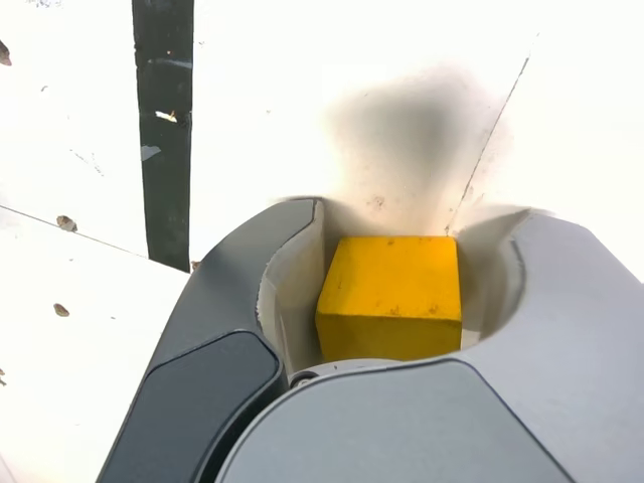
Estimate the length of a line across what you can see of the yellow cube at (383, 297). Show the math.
Physical span ≈ 4.0 cm
Endpoints: (318, 299), (460, 296)
Apparent span = √((460 - 318)² + (299 - 296)²) = 142 px
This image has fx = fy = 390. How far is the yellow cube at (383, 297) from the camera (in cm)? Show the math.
Depth = focal length · physical span / apparent span = 390 · 4.0 / 142 = 11.0 cm
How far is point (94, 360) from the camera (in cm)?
23.6
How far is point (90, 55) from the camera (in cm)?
12.7
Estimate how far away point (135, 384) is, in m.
0.239
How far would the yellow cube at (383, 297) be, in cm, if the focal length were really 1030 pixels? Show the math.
Depth = focal length · physical span / apparent span = 1030 · 4.0 / 142 = 29.0 cm
